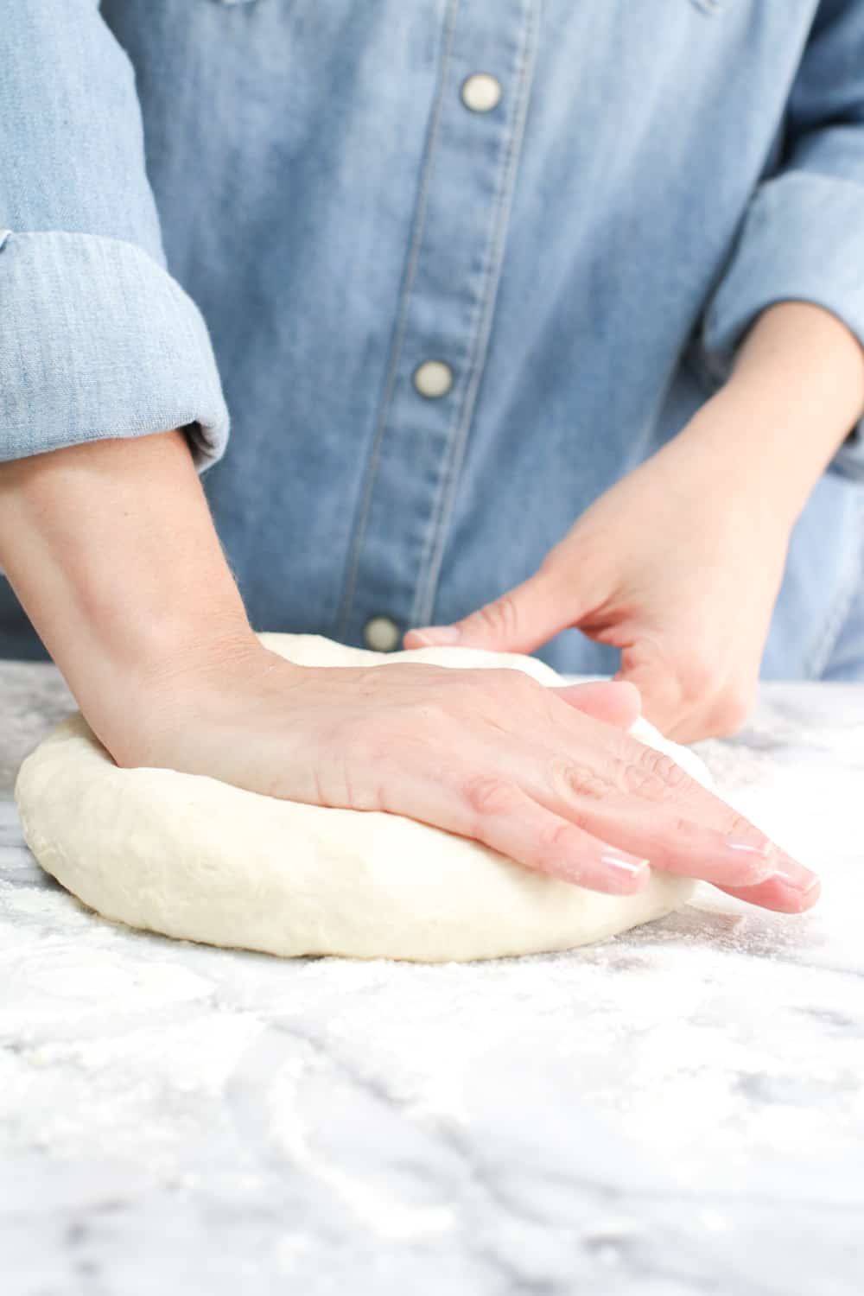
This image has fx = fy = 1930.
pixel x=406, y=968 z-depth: 49 cm
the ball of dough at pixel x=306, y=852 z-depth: 49 cm
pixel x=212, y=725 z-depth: 51 cm
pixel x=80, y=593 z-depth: 54 cm
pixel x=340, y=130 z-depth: 70 cm
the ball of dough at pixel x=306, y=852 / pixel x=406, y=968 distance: 4 cm
